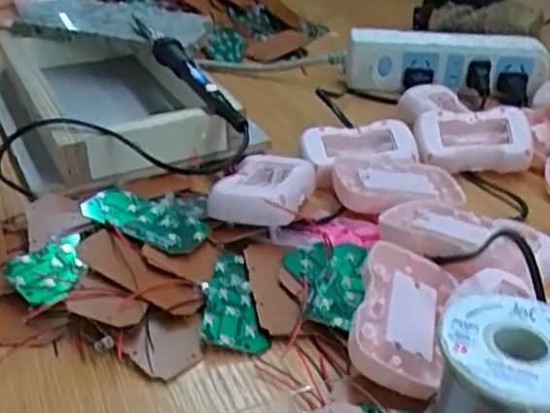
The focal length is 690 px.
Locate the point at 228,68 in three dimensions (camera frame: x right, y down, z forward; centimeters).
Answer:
(-4.9, -14.6, 74.0)

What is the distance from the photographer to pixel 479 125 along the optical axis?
0.539 meters

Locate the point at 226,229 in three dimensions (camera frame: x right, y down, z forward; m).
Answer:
(-0.030, 0.014, 0.426)

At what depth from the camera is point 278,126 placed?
771 mm

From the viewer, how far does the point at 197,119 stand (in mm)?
504

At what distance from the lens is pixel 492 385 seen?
0.255 metres

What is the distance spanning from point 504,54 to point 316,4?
583 mm

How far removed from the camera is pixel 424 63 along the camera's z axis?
66.1 cm

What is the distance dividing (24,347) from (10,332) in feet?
0.041

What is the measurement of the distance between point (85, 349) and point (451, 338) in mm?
183

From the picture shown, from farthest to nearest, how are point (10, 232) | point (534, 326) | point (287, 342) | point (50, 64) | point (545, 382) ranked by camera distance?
point (50, 64) > point (10, 232) > point (287, 342) > point (534, 326) > point (545, 382)

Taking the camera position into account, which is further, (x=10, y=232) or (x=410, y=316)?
(x=10, y=232)

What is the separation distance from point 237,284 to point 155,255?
4.9 cm

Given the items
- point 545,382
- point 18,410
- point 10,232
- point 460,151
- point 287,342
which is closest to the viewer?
point 545,382

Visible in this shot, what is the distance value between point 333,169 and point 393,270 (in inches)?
5.18

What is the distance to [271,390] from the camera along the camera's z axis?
32.8 centimetres

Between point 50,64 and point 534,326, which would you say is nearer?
point 534,326

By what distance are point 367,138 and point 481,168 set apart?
0.090 meters

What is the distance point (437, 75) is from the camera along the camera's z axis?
668 millimetres

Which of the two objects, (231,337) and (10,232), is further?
(10,232)

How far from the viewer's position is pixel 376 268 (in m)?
0.373

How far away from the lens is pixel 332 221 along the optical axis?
1.490 ft

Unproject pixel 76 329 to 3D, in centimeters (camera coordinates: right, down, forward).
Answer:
(-10.1, 6.3, 35.6)
